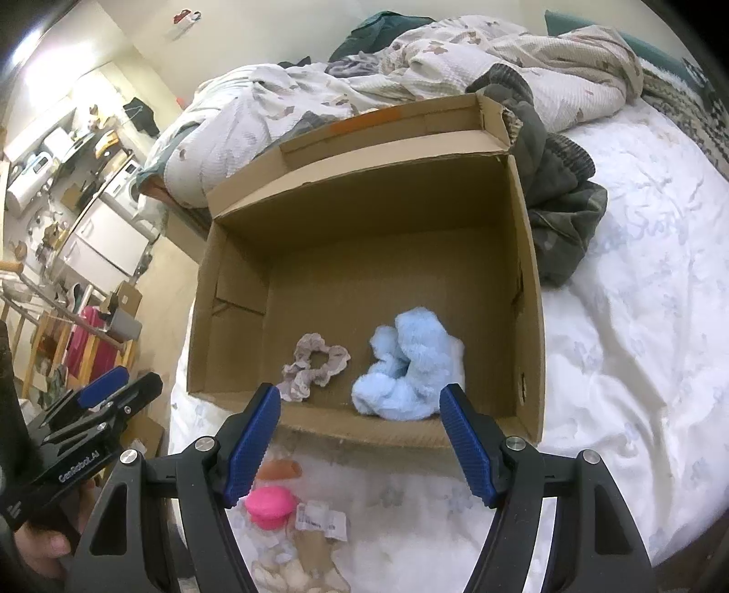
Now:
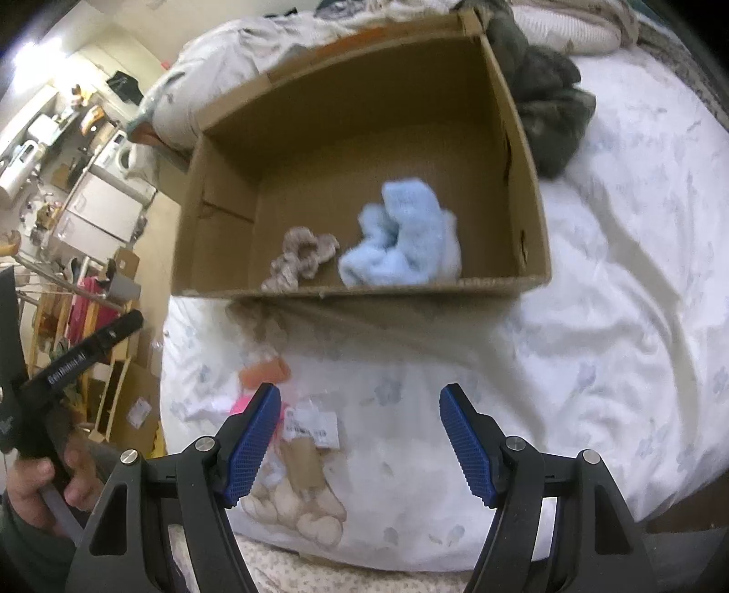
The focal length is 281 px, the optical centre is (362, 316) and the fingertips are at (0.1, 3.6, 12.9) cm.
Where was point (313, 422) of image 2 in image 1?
[323, 518]
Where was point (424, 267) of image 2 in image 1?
[431, 400]
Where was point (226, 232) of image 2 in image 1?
[238, 329]
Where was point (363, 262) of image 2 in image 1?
[375, 397]
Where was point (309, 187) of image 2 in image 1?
[321, 289]
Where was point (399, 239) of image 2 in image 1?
[409, 372]
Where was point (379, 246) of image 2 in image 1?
[390, 374]
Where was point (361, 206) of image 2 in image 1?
[373, 328]
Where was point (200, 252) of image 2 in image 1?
[213, 351]
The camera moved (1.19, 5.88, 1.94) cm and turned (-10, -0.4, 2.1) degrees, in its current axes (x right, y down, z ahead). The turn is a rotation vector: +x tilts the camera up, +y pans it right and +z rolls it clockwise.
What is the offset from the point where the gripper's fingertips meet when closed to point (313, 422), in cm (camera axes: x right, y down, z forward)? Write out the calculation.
In image 1: (323, 518)
Lens distortion: too large to triangulate
Depth ≈ 20.9 cm
Right of the camera ≈ -3.9 cm
Down from the camera ≈ 8.4 cm
Offset = (right, down, depth) - fingertips = (-3.9, 8.4, 20.9) - (0.1, 3.6, 12.9) = (-4.0, 4.8, 8.0) cm
Between the fingers? no
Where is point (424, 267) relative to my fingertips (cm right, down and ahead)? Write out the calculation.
In image 1: (431, 400)
Lens distortion: too large to triangulate
Depth ≈ 18.3 cm
Right of the camera ≈ 4.2 cm
Down from the camera ≈ -3.3 cm
Offset = (right, down, depth) - fingertips = (4.2, -3.3, 18.3) - (0.1, 3.6, 12.9) = (4.1, -6.9, 5.4) cm
Between the fingers? no
